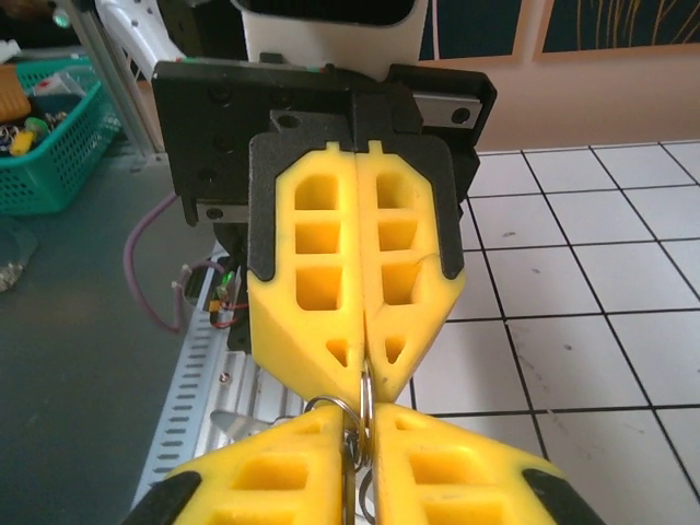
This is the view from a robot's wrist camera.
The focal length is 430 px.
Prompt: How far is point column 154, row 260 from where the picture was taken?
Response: 531 millimetres

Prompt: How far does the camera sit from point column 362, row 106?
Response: 116 millimetres

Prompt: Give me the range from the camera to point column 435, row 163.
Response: 112 millimetres

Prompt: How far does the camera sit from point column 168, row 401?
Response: 399 millimetres

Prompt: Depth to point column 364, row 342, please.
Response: 93 millimetres

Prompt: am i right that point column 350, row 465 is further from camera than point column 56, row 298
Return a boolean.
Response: False

